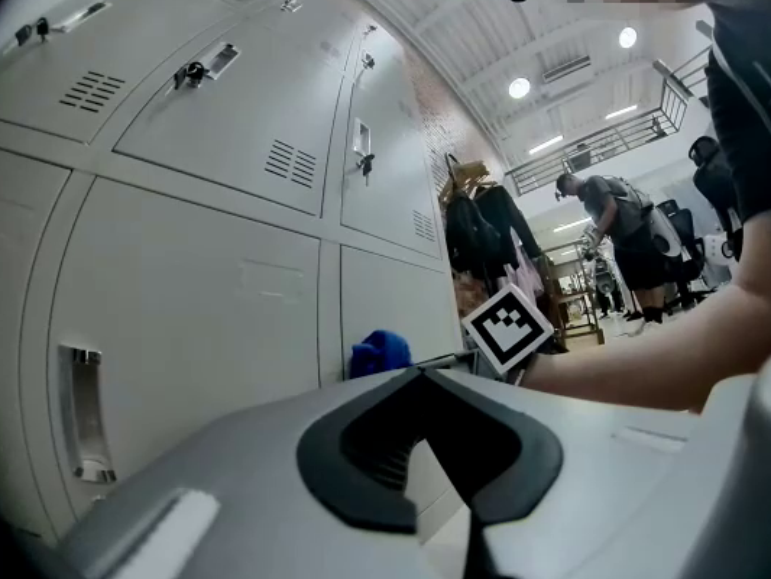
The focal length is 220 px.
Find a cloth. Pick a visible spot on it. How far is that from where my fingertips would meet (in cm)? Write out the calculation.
Where the fingertips would meet: at (434, 366), depth ≈ 11.0 cm
Cloth: at (378, 351), depth ≈ 24.0 cm
Forward = object depth - fingertip depth = 24.0 - 11.0 = 13.0 cm
Right of the fingertips ≈ -5.5 cm
Down from the fingertips ≈ 4.5 cm
Distance = √(forward² + right² + down²) = √(13.0² + (-5.5)² + 4.5²) = 14.8 cm
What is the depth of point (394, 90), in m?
0.606
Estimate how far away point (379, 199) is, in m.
0.385
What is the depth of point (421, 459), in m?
0.273
